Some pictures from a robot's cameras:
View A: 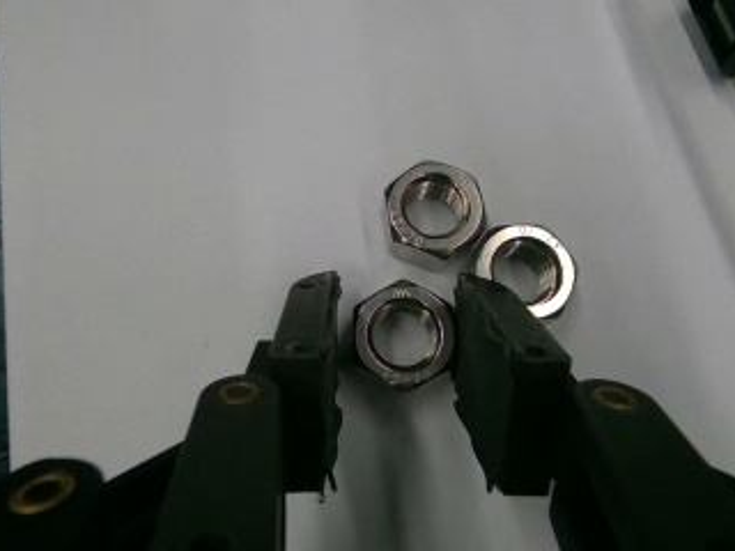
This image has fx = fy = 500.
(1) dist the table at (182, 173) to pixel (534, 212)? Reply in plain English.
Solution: It's about 8.7 cm.
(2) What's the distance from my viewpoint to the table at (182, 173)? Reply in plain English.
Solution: Somewhere near 12.4 cm.
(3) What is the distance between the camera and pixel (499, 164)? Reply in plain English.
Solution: 12.6 cm from the camera.
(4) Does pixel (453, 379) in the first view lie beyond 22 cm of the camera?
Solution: no
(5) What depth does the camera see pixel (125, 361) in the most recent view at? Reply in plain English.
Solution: Around 11.2 cm.
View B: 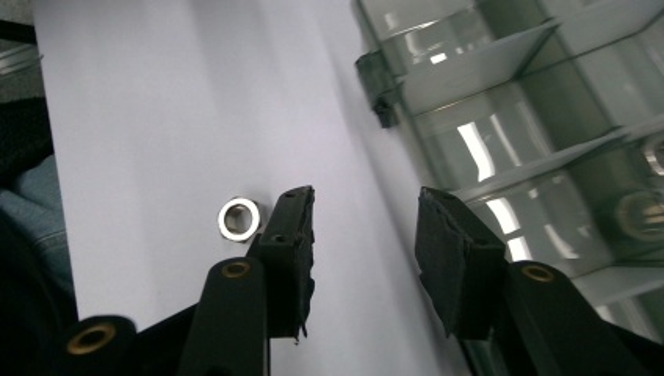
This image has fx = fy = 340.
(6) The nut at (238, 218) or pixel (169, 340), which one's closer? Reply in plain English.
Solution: The closer one is pixel (169, 340).
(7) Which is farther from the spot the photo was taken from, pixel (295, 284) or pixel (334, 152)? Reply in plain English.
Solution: The farther one is pixel (334, 152).
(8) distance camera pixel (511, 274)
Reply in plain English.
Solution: Its depth is about 6.6 cm.
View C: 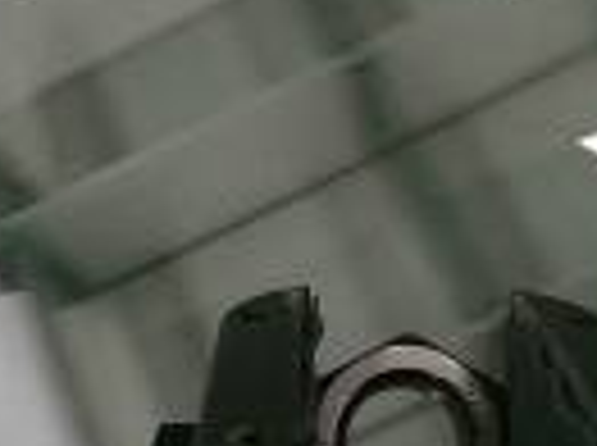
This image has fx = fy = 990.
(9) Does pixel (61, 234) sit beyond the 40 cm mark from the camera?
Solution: no
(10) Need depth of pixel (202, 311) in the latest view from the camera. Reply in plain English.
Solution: Pixel (202, 311) in the latest view sits about 19.3 cm away.
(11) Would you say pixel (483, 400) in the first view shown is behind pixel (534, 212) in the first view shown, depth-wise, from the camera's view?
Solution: no
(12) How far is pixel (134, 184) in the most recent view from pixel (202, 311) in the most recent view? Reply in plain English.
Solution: 3.8 cm
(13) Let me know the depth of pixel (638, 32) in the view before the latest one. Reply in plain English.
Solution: 16.2 cm or so.
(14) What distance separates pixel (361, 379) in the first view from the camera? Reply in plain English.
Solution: It's roughly 11.2 cm from the lens.
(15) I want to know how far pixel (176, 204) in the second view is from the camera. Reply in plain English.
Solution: Pixel (176, 204) in the second view sits about 18.0 cm away.
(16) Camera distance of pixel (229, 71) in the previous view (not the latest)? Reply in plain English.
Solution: It's 19.2 cm away.
